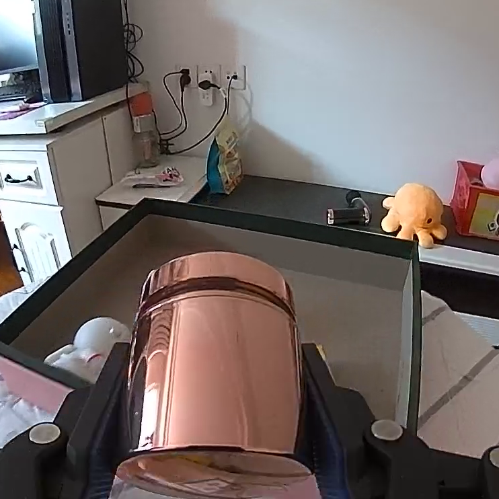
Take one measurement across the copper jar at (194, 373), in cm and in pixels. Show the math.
Physical size: about 4.1 cm
Endpoints: (130, 367), (302, 384)
Apparent size = sqrt((302 - 130)^2 + (384 - 367)^2) = 173 px
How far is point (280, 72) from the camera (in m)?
1.25
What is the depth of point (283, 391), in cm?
8.8
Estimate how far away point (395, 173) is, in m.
1.27
